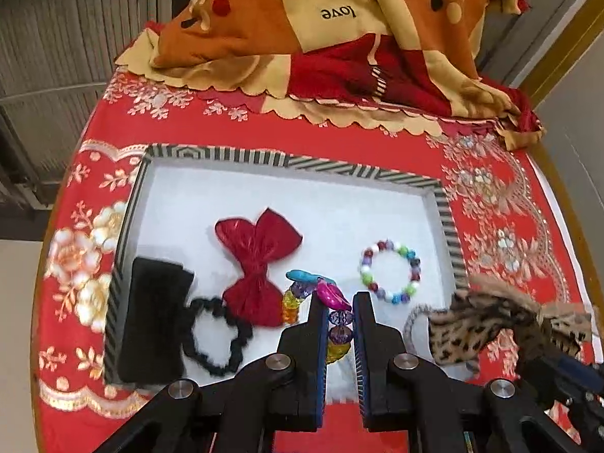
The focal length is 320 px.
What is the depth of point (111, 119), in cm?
29.6
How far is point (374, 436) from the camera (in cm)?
24.1
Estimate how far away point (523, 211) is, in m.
0.45
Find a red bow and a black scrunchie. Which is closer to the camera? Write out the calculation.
Red bow: pixel (266, 242), depth ~ 27.5 cm
Black scrunchie: pixel (184, 325), depth ~ 22.7 cm
Depths: 22.7 < 27.5
Answer: black scrunchie
